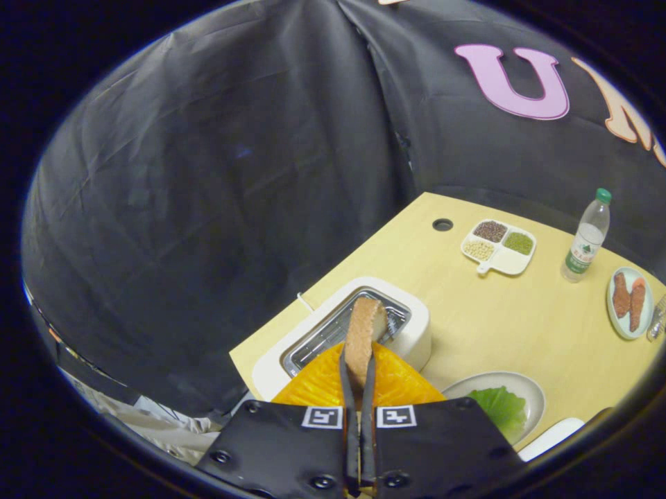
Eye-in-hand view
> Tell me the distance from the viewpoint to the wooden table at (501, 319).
Approx. 297 millimeters
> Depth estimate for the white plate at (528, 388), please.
Approx. 166 millimeters
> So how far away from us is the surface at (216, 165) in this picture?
Approx. 540 millimeters
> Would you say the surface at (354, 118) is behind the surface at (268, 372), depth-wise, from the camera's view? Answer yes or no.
Yes
